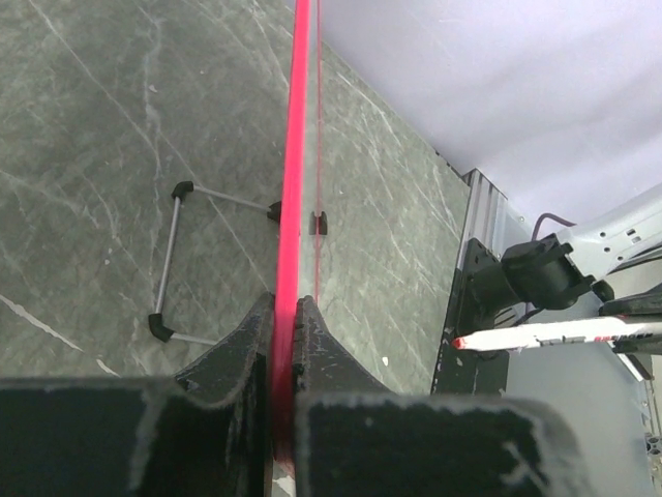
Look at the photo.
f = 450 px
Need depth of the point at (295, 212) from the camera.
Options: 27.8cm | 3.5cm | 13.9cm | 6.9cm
13.9cm
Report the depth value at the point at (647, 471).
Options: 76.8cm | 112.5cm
76.8cm
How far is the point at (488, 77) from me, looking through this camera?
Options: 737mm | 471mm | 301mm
737mm
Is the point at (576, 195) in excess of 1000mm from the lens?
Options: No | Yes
No
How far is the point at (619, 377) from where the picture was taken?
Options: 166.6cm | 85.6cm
85.6cm
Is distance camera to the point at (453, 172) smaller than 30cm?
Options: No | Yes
No
